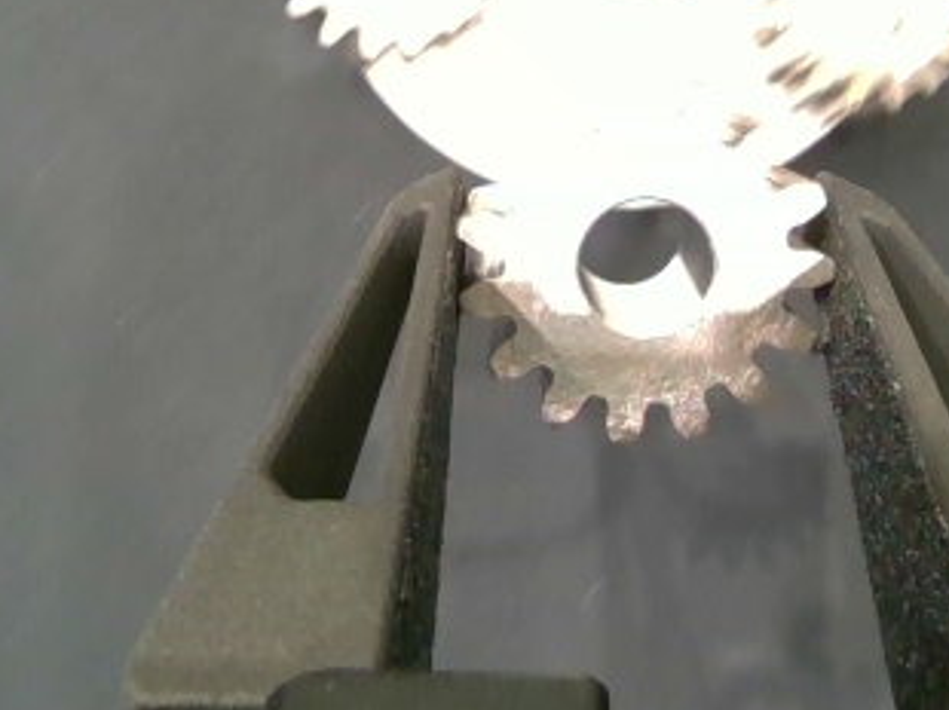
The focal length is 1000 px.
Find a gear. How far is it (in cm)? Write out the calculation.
Position in the image: (635, 344)
Opposite edges: (637, 172), (658, 401)
Apparent span = sqrt((658 - 637)^2 + (401 - 172)^2) = 230 px
Physical span: about 2.5 cm
Distance from the camera = focal length * physical span / apparent span = 1000 * 2.5 / 230 = 10.9 cm
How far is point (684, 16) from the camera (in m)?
0.215
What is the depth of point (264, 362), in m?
0.218
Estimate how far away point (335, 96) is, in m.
0.220
